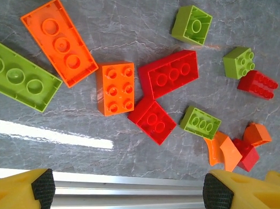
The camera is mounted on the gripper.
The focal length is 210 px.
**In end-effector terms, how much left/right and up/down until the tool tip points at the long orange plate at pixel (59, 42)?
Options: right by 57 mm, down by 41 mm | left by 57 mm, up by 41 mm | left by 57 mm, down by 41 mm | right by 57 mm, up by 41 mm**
left by 57 mm, up by 41 mm

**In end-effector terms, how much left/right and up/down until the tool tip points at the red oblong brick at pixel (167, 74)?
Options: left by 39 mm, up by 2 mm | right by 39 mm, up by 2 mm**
right by 39 mm, up by 2 mm

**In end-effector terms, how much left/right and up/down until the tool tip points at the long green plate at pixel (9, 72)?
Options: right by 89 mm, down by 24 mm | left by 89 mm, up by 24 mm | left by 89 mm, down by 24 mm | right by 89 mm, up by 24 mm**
left by 89 mm, up by 24 mm

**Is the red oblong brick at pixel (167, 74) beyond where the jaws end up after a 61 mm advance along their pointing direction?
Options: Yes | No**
Yes

